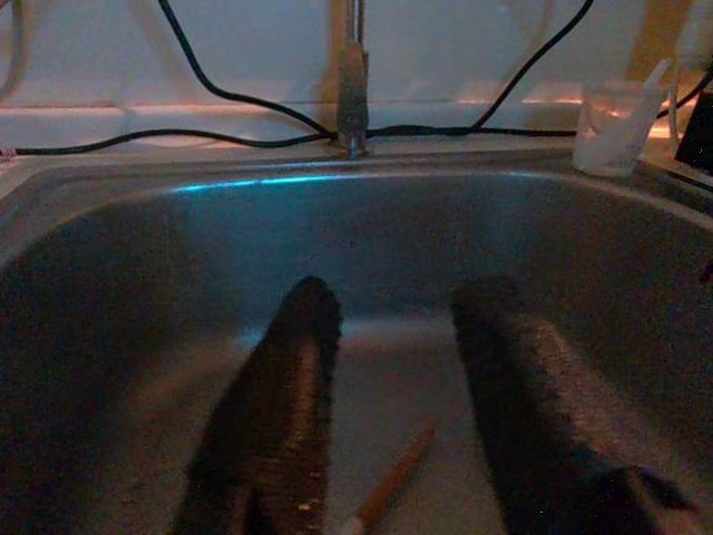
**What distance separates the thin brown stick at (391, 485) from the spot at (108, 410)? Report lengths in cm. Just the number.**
20.4

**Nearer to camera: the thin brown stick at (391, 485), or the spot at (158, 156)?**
thin brown stick at (391, 485)

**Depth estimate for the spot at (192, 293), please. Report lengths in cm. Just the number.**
36.3

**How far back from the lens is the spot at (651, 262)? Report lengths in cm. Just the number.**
34.8

